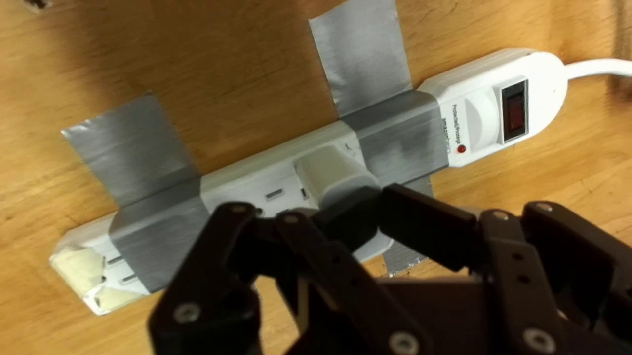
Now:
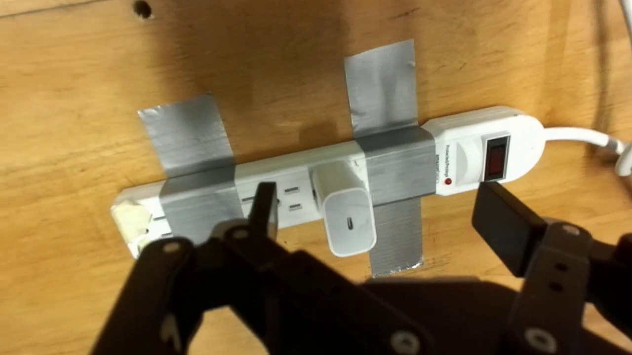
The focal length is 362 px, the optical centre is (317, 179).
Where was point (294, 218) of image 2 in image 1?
hidden
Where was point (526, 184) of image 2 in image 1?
[545, 137]
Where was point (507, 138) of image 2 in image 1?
[524, 83]
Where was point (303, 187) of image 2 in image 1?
[289, 187]
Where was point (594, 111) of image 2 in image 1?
[612, 37]
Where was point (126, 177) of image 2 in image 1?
[67, 216]
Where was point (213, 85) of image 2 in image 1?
[151, 81]
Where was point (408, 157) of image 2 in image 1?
[408, 127]
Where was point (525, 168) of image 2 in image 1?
[548, 117]
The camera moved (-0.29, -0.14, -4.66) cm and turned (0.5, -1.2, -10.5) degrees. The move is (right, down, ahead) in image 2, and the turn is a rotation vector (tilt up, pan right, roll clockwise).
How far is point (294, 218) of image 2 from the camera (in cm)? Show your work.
Match in image 1: hidden, so can't triangulate
Estimated depth ≈ 24.6 cm
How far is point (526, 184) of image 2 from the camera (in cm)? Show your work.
Match in image 1: (545, 137)
Lens distortion: small
Without the rotation = (545, 137) rotated by (-0.5, 1.2, 10.5) degrees = (559, 183)
Shift in x = 559 - 526 = 33 px
Pixels from centre = 559 - 317 = 242 px
Depth = (focal length * move right - pixels from centre * move ahead) / shift = (362 * (-0.29) - 242 * (-4.66)) / 33 = (-104.98 - (-1127.72)) / 33 = 1022.74 / 33 = 31.0 cm
